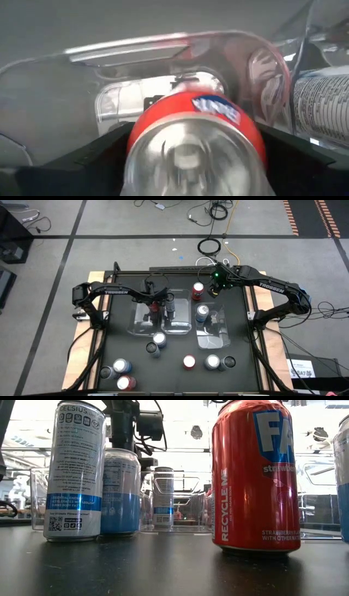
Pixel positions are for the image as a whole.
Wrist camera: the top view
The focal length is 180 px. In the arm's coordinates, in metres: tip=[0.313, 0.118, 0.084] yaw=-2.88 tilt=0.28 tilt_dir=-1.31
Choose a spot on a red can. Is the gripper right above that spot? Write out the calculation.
Red can: at (196, 138)
Where the gripper would land: (192, 130)
Gap right in the image ≈ -0.002 m
Gap up in the image ≈ 0.006 m (as if seen from straight overhead; perspective puts the point's pixel below the landing spot)
Image right, in the arm's axes = (cos(yaw), sin(yaw)) = (cos(-2.88), sin(-2.88)) = (-0.966, -0.259)
Image up, in the arm's axes = (-sin(yaw), cos(yaw)) = (0.259, -0.966)
Move = gap right × image right + gap up × image up = -0.002 × (-0.966, -0.259) + 0.006 × (0.259, -0.966) = (0.003, -0.005) m
Target = tip + move = (0.313, 0.118) + (0.003, -0.005) = (0.316, 0.113) m
Length of the move = √(0.003² + (-0.005)²) = 0.006 m
Lined up (within 0.02 m)? 0.006 < 0.02, so yes
